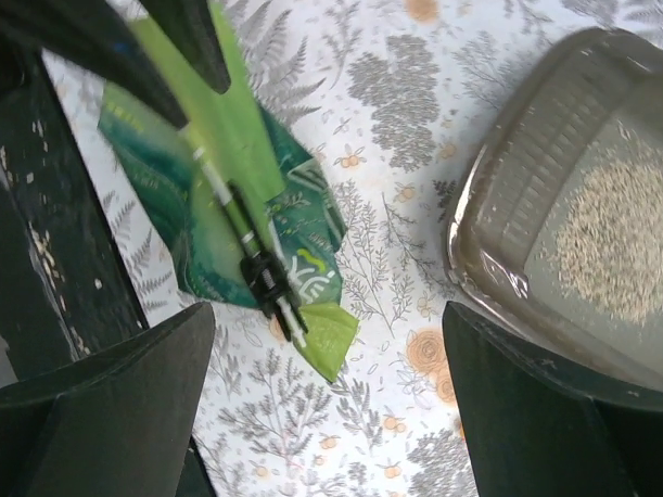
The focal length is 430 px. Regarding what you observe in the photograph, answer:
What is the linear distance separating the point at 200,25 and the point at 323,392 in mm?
323

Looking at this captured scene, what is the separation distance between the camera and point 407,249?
1.339 ft

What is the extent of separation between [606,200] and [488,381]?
1.292ft

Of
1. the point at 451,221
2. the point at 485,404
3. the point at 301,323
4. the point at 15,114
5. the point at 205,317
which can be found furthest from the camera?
the point at 15,114

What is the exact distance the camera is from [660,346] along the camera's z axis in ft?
1.390

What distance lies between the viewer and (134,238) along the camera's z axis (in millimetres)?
387

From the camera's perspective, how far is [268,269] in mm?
222

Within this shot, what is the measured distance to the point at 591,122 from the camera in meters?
0.344

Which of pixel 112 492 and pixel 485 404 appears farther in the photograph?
pixel 485 404

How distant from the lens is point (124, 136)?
248mm

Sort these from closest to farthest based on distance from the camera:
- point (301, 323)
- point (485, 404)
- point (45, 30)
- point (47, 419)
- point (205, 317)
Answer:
point (47, 419), point (485, 404), point (205, 317), point (45, 30), point (301, 323)

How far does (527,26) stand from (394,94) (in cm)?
15.4

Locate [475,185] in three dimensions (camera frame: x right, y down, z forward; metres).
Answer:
(0.116, -0.051, 0.341)

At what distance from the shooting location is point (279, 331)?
1.302 ft

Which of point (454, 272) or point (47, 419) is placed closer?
point (47, 419)

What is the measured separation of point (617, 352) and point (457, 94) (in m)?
0.267

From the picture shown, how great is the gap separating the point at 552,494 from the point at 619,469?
22mm

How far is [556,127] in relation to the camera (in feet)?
1.115

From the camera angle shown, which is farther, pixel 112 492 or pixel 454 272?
pixel 454 272

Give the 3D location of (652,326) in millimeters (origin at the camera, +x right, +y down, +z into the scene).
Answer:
(324, 78, 423)

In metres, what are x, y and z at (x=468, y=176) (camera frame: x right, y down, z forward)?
(0.112, -0.059, 0.348)

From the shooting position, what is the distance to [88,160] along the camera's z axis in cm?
38.5

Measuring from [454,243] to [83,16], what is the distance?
0.280 metres
